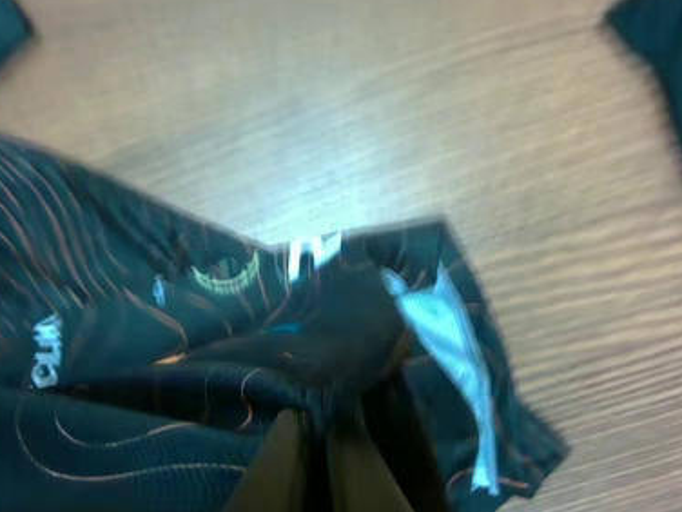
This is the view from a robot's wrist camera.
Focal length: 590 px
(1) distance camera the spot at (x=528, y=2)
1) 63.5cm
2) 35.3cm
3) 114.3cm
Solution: 2)
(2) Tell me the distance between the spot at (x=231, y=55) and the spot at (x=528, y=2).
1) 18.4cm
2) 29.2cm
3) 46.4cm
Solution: 1)
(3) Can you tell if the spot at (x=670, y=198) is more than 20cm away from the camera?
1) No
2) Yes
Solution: 2)
